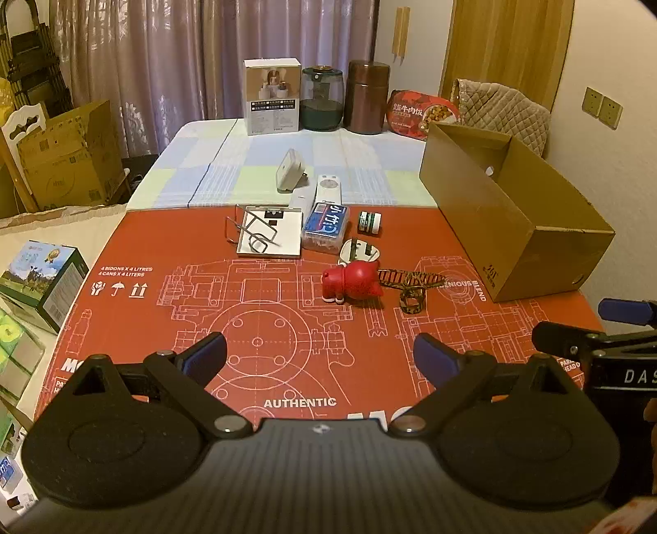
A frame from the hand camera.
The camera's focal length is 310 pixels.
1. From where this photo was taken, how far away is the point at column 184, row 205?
19.5 inches.
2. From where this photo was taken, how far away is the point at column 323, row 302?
14.5 inches.
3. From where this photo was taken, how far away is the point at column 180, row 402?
2.6 inches.
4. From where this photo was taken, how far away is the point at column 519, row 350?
12.5 inches.
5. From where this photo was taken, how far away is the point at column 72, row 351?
10.8 inches.
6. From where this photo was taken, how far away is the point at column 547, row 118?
30.4 inches.
